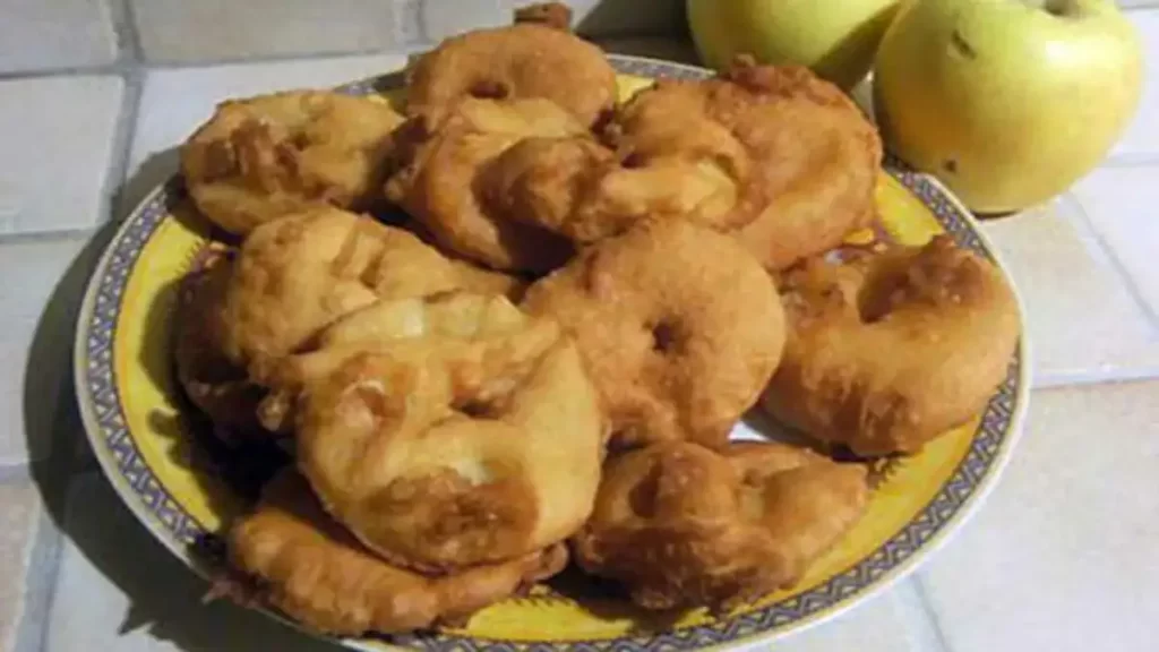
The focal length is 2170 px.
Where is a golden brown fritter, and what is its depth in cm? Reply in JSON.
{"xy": [358, 576], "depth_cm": 53.1}
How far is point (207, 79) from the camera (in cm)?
77.6
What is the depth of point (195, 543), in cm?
55.5
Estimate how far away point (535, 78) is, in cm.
66.7
